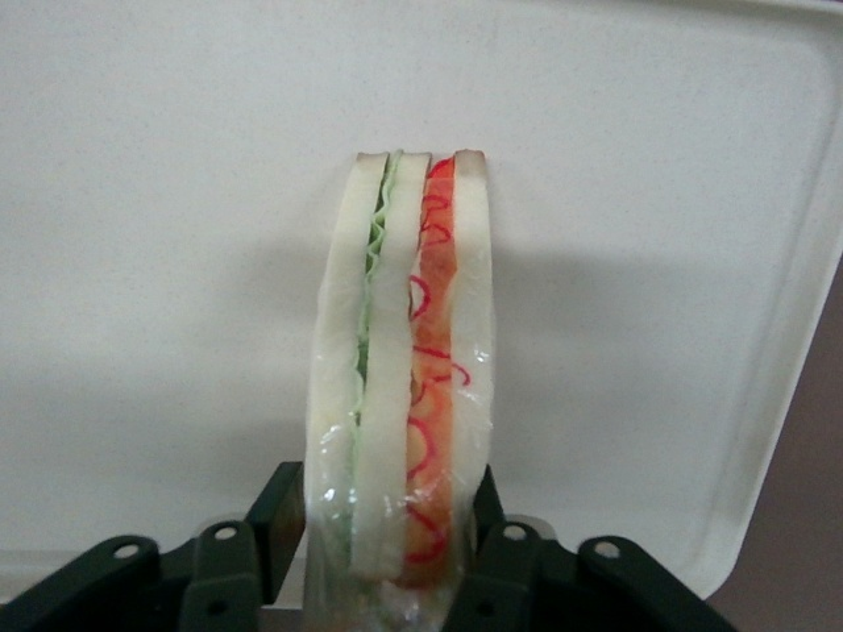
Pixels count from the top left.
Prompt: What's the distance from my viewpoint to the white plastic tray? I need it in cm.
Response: 19.6 cm

